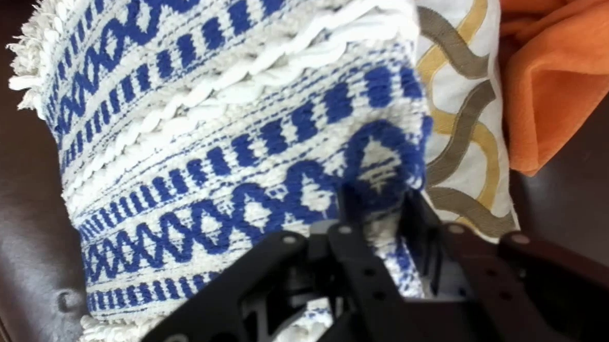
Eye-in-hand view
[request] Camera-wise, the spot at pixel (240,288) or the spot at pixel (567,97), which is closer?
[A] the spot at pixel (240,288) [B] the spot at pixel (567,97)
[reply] A
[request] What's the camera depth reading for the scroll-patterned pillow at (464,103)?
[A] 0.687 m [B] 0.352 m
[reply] B
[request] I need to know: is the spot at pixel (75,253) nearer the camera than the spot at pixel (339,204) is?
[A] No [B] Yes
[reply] A
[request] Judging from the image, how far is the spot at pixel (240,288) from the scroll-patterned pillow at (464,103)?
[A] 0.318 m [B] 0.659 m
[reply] A
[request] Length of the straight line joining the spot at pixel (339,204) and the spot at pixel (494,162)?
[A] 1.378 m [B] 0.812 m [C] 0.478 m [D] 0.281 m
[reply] D
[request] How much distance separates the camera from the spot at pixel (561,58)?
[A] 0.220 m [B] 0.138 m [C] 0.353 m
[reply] C
